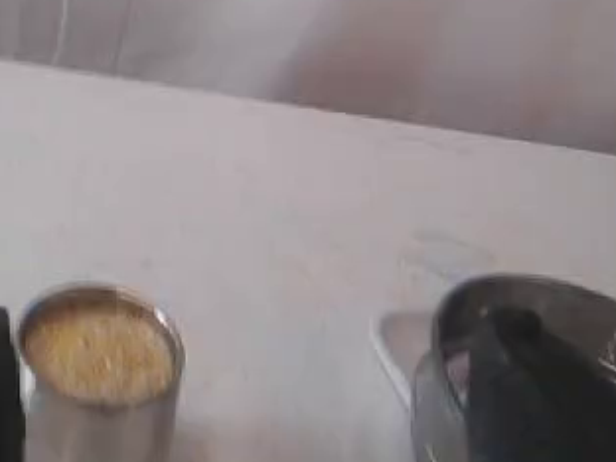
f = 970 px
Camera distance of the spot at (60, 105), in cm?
67.9 cm
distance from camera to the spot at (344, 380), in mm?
531 mm
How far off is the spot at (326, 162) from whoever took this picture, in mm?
726 mm
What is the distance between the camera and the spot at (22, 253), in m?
0.532 m
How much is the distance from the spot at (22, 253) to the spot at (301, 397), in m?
0.170 m
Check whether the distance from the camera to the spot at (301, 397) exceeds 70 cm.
No
